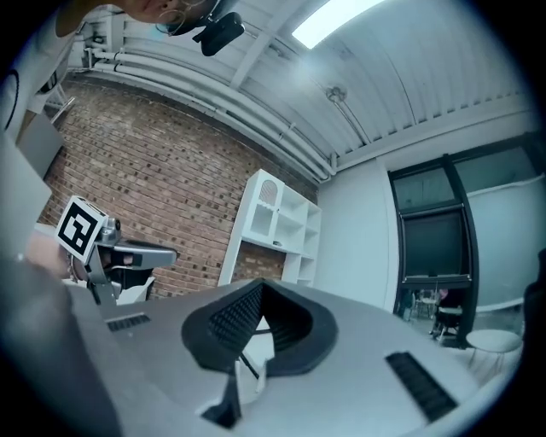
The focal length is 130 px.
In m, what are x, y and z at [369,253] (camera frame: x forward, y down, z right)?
(1.171, 0.398, 1.092)

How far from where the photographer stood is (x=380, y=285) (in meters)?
0.957

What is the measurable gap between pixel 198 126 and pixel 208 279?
5.029 feet

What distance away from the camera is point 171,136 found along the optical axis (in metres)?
0.940

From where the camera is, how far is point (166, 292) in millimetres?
782

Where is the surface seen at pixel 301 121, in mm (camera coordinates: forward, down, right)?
(1441, -1265, 418)

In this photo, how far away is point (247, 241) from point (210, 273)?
0.465 m

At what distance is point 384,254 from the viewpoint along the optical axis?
3.433 feet

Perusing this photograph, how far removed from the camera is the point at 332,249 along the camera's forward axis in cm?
155.4

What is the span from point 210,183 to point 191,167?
0.235m

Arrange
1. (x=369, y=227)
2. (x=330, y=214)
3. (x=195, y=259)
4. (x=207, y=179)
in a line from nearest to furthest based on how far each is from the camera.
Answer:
(x=195, y=259) < (x=207, y=179) < (x=369, y=227) < (x=330, y=214)

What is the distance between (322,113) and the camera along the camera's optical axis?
4.156 ft

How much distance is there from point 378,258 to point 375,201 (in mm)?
682

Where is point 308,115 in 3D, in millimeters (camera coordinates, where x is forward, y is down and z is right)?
(1345, -1292, 488)

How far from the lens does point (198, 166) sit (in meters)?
1.077

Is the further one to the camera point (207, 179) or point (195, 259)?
point (207, 179)

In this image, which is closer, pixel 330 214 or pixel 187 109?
pixel 187 109

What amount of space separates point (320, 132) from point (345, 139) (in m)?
0.378

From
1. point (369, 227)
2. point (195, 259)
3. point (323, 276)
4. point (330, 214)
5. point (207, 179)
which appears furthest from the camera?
point (330, 214)

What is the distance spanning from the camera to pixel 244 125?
126.5 cm

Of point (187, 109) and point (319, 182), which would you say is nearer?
point (187, 109)

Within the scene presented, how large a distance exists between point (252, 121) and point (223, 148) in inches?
17.27

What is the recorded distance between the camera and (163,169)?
89.2 cm
